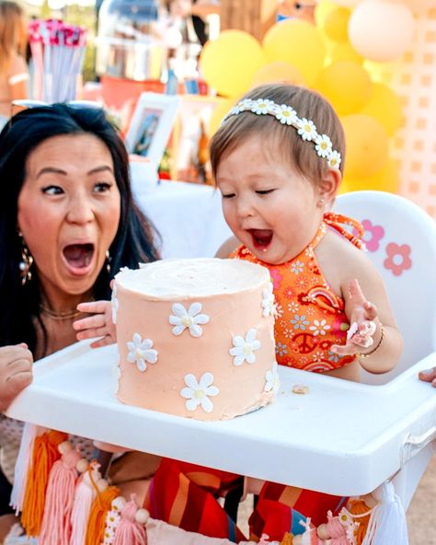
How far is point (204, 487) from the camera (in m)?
1.227
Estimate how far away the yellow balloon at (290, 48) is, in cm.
383.6
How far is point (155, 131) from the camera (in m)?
2.641
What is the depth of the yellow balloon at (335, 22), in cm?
407.4
